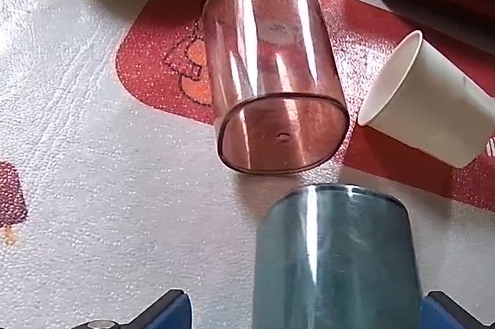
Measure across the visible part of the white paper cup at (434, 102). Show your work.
True size ≈ 5.2 cm
Edges: (413, 146), (453, 65)
Size in the image = √((453 − 413)² + (146 − 65)²) = 90 px
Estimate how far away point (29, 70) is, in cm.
25.0
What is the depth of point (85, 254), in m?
0.205
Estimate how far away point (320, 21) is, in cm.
25.3
